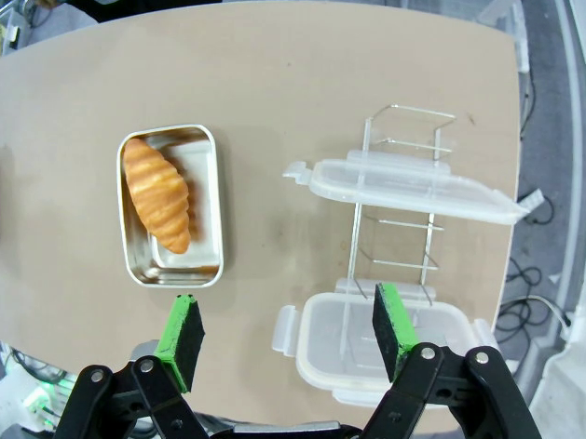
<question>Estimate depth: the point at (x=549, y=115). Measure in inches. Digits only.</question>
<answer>46.8</answer>
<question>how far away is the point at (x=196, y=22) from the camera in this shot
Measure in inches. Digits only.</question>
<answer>16.4</answer>
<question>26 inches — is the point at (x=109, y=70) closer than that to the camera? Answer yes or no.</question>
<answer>yes</answer>
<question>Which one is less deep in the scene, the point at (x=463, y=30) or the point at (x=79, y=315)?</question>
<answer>point at (x=463, y=30)</answer>
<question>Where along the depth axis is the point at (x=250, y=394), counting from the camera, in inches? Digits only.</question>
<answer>16.7</answer>
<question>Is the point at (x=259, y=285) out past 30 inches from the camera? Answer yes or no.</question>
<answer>no</answer>
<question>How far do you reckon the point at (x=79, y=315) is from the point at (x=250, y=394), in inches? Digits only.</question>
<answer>12.0</answer>
